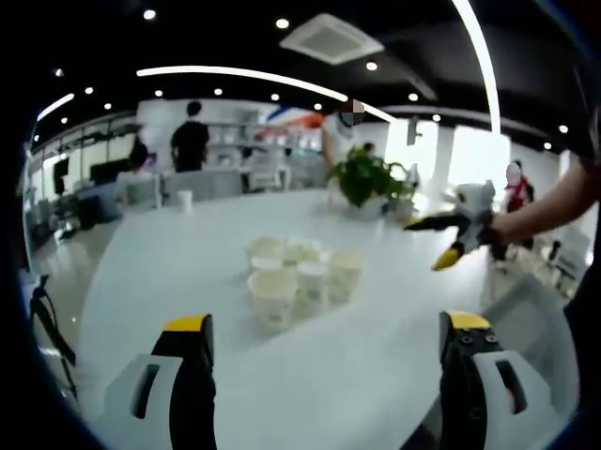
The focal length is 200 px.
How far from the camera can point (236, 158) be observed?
4.441 metres

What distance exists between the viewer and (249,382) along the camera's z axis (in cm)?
18.9

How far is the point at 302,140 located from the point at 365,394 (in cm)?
582.4

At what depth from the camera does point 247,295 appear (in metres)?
0.350

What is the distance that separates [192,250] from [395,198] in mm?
807

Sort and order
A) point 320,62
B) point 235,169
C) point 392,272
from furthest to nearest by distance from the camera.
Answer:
point 320,62 > point 235,169 > point 392,272

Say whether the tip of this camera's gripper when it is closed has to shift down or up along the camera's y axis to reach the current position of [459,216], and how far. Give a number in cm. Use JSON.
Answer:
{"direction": "up", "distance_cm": 7.9}

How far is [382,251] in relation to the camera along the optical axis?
586 millimetres

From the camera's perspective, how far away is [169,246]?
470 millimetres

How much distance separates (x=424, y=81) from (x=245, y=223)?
164.41 inches

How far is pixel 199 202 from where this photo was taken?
3.024 feet

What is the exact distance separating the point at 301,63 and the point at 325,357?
421.5 cm

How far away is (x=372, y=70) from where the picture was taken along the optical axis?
284.3cm

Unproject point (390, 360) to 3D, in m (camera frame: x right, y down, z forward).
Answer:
(0.102, 0.193, 0.238)

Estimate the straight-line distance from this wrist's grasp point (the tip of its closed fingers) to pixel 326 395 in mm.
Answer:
166

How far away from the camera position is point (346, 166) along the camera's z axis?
815 millimetres

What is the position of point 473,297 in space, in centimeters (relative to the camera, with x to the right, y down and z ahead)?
(37.8, 16.7, 36.9)

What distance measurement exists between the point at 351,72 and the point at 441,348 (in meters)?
4.439

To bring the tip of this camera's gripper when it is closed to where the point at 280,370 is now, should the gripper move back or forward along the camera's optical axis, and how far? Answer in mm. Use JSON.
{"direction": "forward", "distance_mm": 90}

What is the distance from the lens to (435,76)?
7.722ft

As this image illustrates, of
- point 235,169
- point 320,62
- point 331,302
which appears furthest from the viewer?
point 320,62

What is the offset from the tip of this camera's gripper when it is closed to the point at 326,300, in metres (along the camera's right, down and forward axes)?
(0.012, 0.082, 0.238)

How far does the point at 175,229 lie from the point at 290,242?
475 millimetres

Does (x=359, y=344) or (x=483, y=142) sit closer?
(x=359, y=344)

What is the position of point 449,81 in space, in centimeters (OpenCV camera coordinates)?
(236.8, -276.3, 232.7)

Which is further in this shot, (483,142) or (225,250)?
(483,142)

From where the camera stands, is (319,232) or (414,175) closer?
(319,232)
